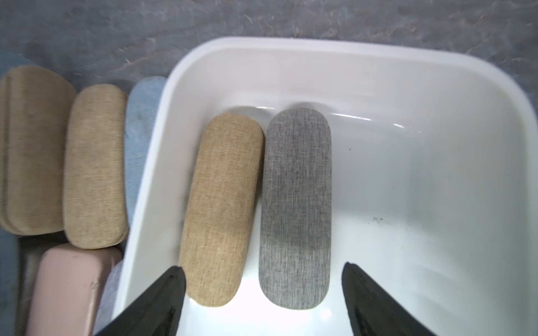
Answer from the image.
* **the grey oblong cloth case depth (inches):** 6.2
* **object width the grey oblong cloth case (inches):** 2.2
